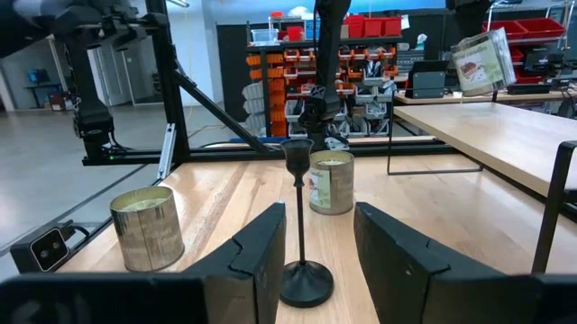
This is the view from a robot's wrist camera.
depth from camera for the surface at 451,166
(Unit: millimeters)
658
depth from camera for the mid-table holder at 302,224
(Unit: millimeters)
301
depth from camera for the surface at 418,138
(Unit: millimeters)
821
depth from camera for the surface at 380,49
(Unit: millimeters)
2172
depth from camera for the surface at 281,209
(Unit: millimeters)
99
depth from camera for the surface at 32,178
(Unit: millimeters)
3007
